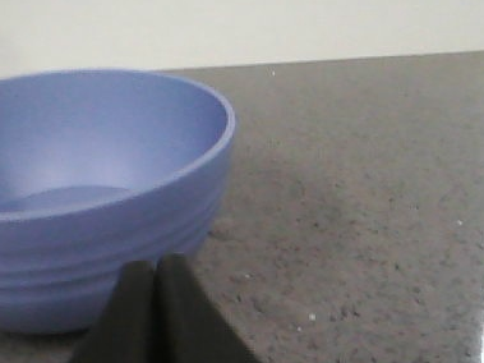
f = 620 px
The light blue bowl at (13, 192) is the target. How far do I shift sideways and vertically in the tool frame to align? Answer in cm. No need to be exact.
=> 7 left and 7 down
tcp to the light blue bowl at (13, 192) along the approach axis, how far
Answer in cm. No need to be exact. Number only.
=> 19
